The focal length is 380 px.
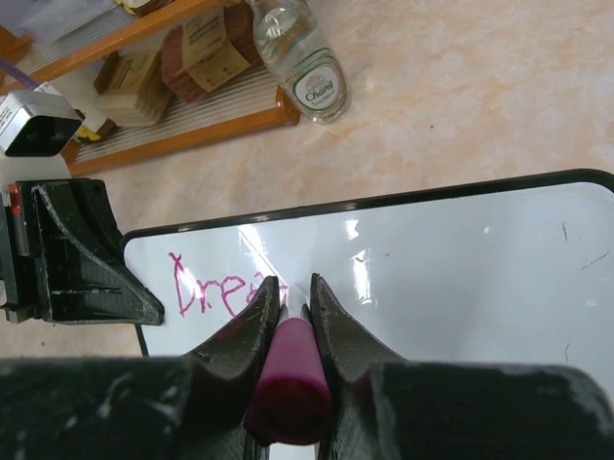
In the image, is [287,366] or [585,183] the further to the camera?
[585,183]

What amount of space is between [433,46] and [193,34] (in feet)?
1.06

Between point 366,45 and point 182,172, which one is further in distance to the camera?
point 182,172

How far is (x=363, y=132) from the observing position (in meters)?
0.41

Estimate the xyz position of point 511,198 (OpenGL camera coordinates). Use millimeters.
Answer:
(93, 14, -172)

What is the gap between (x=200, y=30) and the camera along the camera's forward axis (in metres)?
0.52

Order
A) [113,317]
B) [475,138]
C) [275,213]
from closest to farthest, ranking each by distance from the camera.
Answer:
1. [275,213]
2. [113,317]
3. [475,138]

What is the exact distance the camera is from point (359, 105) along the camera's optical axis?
43.1cm

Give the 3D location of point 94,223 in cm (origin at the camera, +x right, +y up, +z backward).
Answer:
(-15.7, 0.5, -28.0)

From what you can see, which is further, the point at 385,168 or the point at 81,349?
the point at 81,349

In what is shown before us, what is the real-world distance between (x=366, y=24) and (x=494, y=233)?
1.314ft

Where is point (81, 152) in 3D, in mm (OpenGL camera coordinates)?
(-411, 141, -691)

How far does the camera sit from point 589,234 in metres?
0.16

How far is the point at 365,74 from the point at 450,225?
1.041 feet

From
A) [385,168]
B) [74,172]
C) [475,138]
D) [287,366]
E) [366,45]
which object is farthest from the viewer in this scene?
[74,172]

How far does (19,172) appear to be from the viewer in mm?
260

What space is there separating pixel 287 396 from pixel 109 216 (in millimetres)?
272

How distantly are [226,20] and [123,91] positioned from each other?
7.68 inches

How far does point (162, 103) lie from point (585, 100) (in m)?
0.54

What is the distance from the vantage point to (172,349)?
273 mm

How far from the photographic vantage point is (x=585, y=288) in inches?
6.59

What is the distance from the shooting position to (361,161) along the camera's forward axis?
0.40 m

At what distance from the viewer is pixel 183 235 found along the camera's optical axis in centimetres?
24.9
